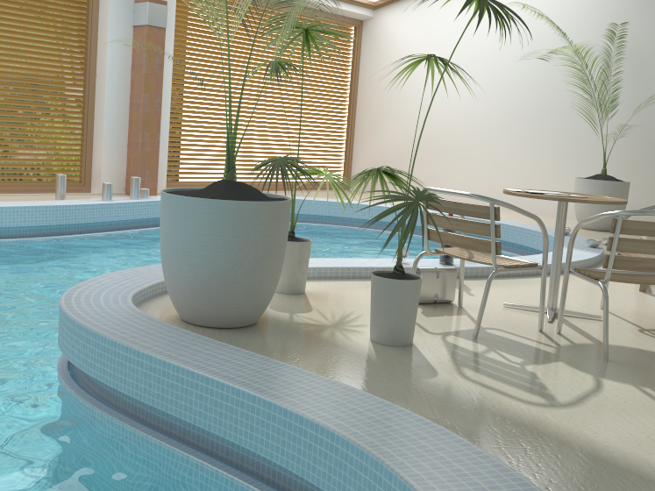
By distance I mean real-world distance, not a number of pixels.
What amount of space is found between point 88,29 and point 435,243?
511cm

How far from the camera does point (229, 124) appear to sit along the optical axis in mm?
3823

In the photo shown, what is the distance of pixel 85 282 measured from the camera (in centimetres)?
421

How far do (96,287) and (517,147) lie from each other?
8.92 m

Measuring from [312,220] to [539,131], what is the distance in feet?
12.1

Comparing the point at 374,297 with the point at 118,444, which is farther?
the point at 374,297

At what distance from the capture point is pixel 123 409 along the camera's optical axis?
11.0 ft

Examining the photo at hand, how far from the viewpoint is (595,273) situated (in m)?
4.13

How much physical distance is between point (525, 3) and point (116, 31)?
19.8 ft

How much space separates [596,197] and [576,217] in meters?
5.79

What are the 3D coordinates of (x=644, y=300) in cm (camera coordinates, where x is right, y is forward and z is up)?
(217, 549, -37)

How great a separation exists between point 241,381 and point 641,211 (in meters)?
2.11

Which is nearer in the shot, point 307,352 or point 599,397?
point 599,397

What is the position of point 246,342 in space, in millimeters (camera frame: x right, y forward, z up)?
(-374, 3605, -447)

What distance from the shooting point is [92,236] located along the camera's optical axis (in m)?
8.05

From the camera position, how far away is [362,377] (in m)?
3.24

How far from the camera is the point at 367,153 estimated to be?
13707 mm

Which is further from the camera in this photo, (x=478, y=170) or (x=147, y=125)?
(x=478, y=170)

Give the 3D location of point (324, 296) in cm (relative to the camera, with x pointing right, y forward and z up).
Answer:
(-2, 475, -31)

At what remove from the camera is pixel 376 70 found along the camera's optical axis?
13470mm

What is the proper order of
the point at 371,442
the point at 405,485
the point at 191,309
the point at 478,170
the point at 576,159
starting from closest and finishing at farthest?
the point at 405,485 → the point at 371,442 → the point at 191,309 → the point at 576,159 → the point at 478,170

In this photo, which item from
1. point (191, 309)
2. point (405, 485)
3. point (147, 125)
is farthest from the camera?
point (147, 125)

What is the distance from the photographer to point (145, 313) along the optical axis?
3.65 meters
